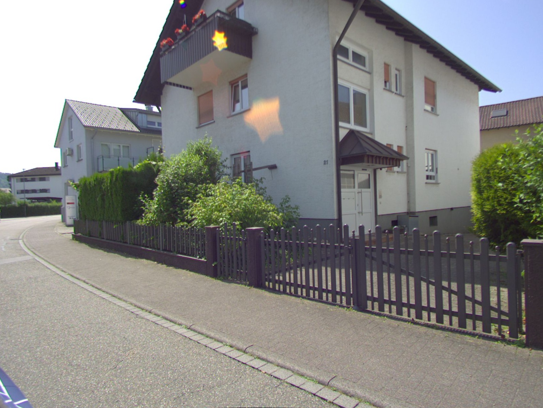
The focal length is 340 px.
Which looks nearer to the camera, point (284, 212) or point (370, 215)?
point (284, 212)

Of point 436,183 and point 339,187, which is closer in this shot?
point 339,187

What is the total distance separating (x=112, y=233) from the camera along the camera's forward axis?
36.5ft

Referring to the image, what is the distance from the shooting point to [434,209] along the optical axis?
1369 cm

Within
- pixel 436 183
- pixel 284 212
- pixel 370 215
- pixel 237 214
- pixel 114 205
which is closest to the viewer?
pixel 237 214

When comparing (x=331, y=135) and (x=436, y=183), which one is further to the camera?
(x=436, y=183)

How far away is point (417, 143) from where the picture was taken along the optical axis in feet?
41.6

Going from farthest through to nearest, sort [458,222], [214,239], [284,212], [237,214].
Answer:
[458,222], [284,212], [237,214], [214,239]

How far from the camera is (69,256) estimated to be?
34.3 feet

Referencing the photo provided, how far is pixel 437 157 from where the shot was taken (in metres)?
14.1

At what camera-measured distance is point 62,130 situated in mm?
30333

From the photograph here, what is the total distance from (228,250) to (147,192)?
5.10 meters

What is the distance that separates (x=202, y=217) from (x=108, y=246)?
562cm

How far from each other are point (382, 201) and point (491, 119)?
23.6 m

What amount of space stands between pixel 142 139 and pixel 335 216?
23.7m

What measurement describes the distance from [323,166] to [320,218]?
1482mm

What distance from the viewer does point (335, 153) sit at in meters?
9.65

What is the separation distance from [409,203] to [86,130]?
75.7 ft

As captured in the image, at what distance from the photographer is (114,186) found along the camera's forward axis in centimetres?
1043

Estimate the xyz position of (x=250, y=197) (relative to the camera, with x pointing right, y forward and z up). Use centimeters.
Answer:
(-47, 765, 15)

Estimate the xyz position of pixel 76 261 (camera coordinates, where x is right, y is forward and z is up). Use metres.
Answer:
(-5.58, 9.53, -1.59)

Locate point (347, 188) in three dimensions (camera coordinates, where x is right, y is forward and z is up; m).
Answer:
(2.28, 10.23, 0.44)

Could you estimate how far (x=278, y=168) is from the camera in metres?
11.1
